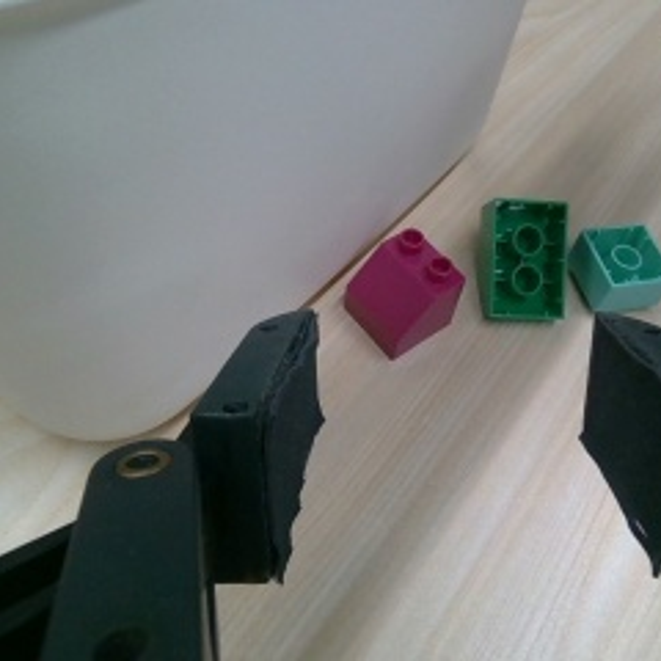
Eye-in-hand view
Q: i wonder if the magenta brick is wider than 0.018 meters
Yes or no?
A: yes
Q: closer one? the white bin / the magenta brick
A: white bin
